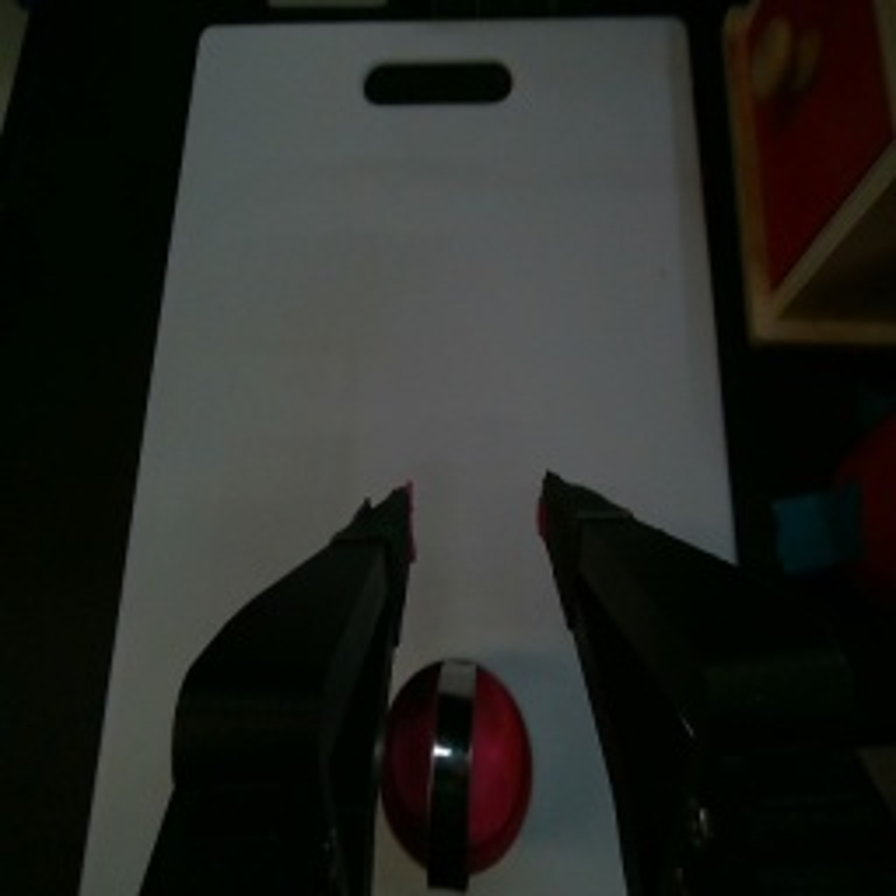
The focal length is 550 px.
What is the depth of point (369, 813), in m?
0.10
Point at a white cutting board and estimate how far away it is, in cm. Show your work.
Position in the image: (463, 302)
Opposite edges: (150, 426), (728, 507)
Size in the image = sqrt((728 - 150)^2 + (507 - 426)^2) = 584 px
Actual size: about 25.4 cm
Distance = focal length * actual size / size in the image = 550 * 25.4 / 584 = 23.9 cm
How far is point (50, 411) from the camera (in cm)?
25.2
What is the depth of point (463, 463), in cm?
23.6
